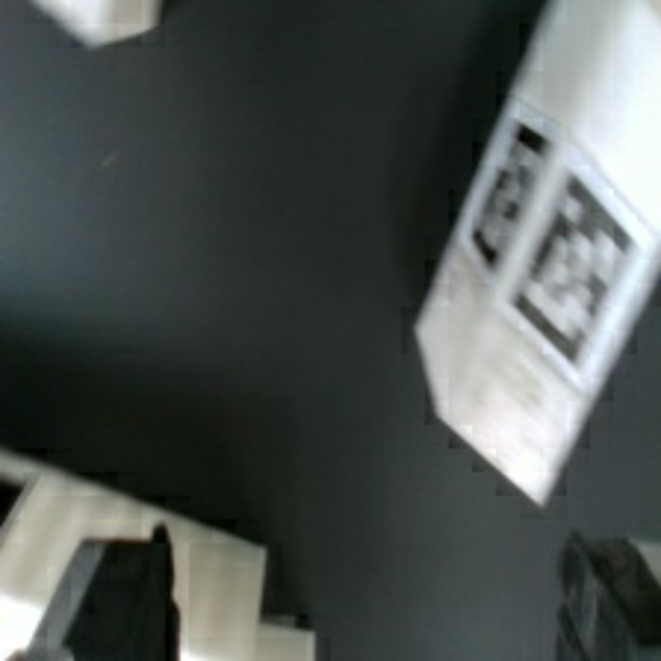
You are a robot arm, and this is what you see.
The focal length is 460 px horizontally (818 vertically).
Query: Can you see whether the point at 532,281 or the surface at 264,582 is farther from the camera?
Result: It's the surface at 264,582.
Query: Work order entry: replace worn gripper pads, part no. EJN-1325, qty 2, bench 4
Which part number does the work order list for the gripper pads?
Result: The work order lists part number EJN-1325.
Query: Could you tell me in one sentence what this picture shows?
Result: It is a blurry close view of a dark, smooth surface with pale pieces around it, one of them carrying black-and-white printed markers, and dark gripper-like parts at the bottom edge.
Query: Depth of the surface at 594,231 from the viewer?
Result: The depth is 10.1 cm.
Query: Which is further off, the surface at 149,166 or the surface at 585,219?
Result: The surface at 149,166 is the more distant one.
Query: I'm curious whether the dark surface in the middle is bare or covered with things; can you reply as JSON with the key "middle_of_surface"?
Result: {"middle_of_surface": "bare"}
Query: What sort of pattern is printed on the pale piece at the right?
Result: It has black-and-white blocky square patterns, like coded markers.
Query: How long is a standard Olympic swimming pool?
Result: An Olympic swimming pool is 50 metres long.
